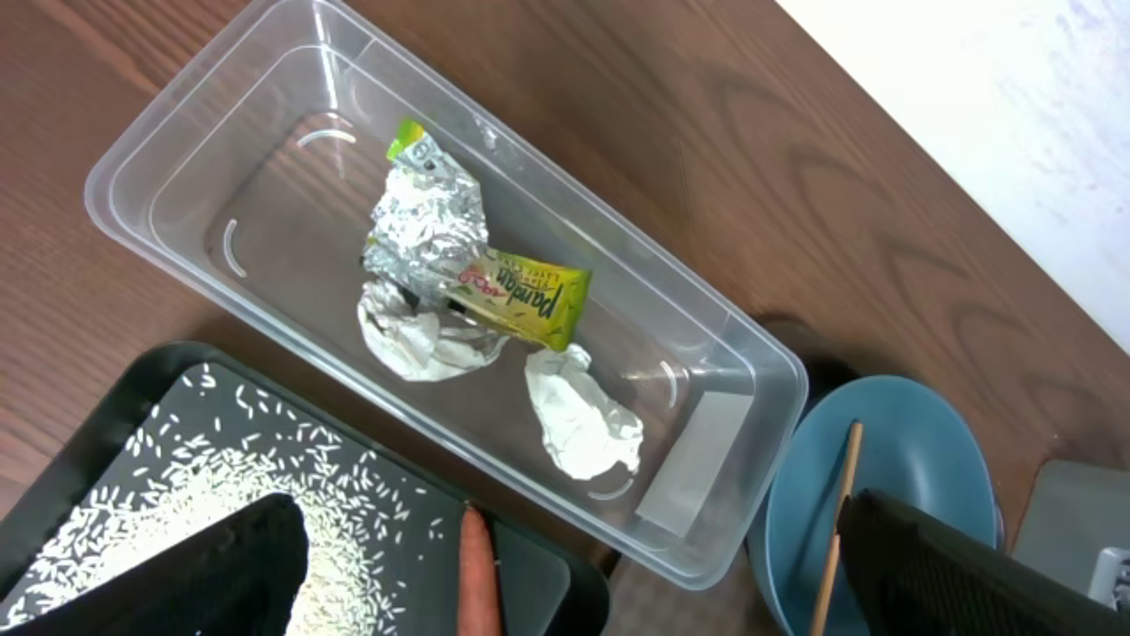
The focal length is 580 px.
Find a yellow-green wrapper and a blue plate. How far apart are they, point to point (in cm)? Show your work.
Yellow-green wrapper: at (523, 292), depth ≈ 32.2 cm
Blue plate: at (920, 456), depth ≈ 43.2 cm
Offset across the image ≈ 31.6 cm
Depth offset = 43.2 - 32.2 = 11.0 cm
Straight-line distance = √(offset across the image² + depth offset²) = √(31.6² + 11.0²) = 33.5 cm
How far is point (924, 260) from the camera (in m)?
0.48
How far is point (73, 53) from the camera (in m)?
0.29
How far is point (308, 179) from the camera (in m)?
0.33
